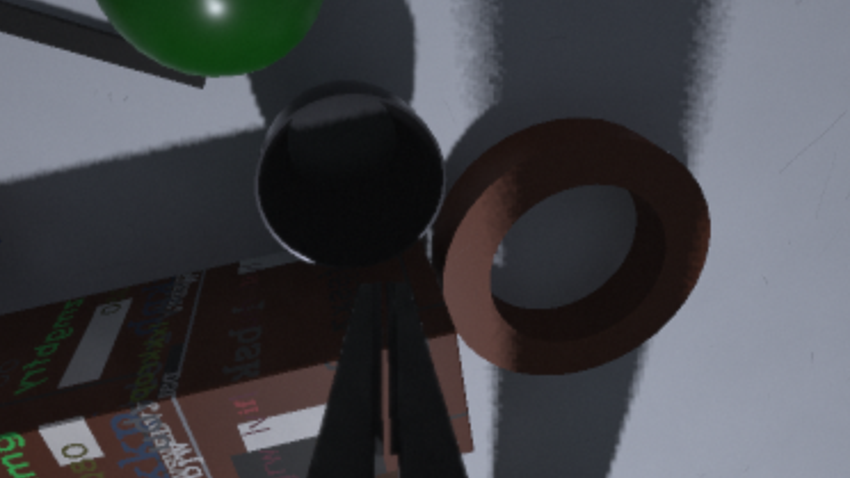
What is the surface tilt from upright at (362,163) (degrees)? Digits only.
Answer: 90
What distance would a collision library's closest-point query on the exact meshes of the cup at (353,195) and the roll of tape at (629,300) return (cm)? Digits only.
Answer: 2.2
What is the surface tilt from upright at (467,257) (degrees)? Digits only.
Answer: 90
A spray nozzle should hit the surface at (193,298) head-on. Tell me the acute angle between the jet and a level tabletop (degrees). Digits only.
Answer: 0
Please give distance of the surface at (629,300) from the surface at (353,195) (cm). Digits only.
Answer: 13.3
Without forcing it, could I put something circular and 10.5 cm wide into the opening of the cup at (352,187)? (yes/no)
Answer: no
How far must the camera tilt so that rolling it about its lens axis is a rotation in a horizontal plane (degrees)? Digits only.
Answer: 32
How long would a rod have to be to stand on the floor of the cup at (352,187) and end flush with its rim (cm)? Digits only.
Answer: 4.3
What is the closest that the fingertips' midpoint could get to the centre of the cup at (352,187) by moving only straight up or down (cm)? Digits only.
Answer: 2.2
